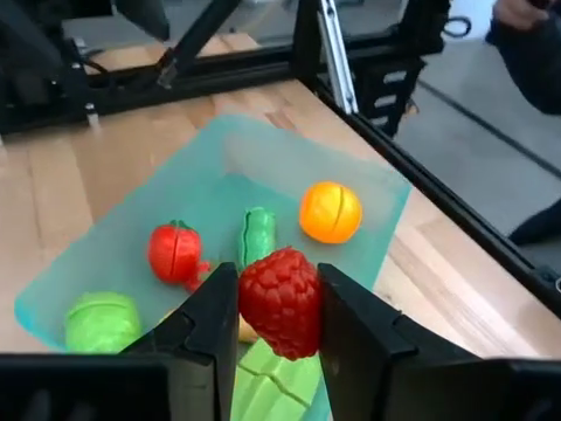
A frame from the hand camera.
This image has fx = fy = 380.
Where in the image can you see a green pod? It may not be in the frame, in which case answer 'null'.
(257, 229)
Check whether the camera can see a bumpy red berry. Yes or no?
Yes
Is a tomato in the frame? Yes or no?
Yes
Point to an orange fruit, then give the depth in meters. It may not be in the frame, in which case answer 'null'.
(331, 211), 0.32 m
